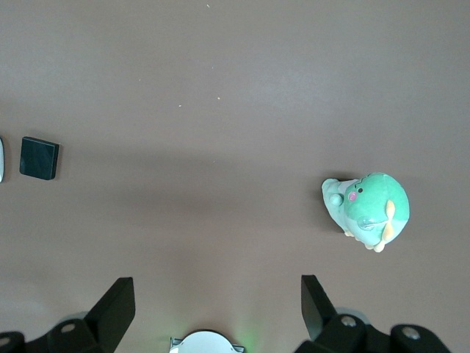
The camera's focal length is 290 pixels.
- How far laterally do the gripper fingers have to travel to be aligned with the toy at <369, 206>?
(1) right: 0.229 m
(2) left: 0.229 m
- 1
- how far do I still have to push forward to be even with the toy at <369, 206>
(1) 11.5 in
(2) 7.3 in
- 1
